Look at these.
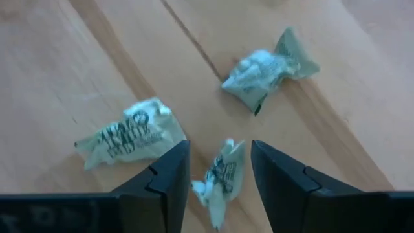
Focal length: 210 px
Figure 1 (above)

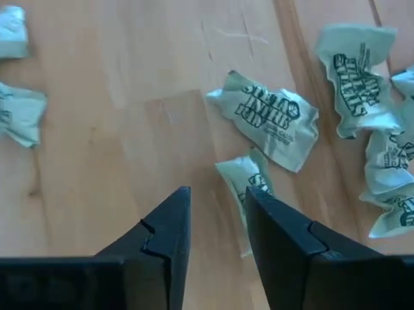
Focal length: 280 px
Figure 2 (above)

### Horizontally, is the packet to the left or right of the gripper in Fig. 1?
Left.

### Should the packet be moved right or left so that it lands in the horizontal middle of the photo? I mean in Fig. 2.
Left.

